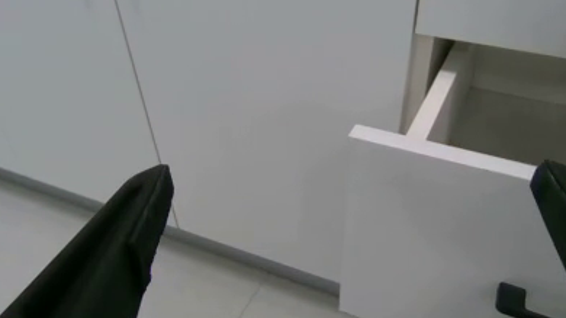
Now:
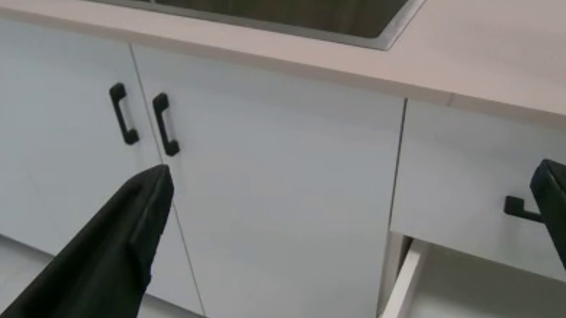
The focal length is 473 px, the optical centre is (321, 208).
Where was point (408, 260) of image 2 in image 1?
[439, 80]
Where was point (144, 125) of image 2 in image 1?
out of view
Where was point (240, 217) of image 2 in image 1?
[212, 54]
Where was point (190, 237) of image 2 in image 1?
[154, 104]
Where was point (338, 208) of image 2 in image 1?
[341, 7]
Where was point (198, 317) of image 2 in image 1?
[173, 240]
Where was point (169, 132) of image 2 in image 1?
out of view
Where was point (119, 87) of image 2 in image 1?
out of view
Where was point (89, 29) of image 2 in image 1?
out of view
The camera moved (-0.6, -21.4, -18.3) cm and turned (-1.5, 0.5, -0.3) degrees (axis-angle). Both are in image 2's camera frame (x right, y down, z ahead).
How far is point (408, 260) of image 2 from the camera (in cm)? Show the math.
Match in image 1: (439, 80)
Lens distortion: small
With the camera's turn undone = (439, 80) rotated by (1.5, -0.5, 0.3) degrees = (436, 68)
Parallax in y = 68 - 260 = -192 px
Pixels from centre = 68 - 208 = -140 px
Depth = (focal length * move down - pixels from centre * move ahead) / parallax = (473 * (-21.4) - (-140) * (-18.3)) / (-192) = (-10122.2 - 2562) / (-192) = -12684.2 / (-192) = 66.1 cm
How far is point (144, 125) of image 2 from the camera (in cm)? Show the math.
Match in image 1: out of view, so can't triangulate
Depth by eye: about 69.6 cm
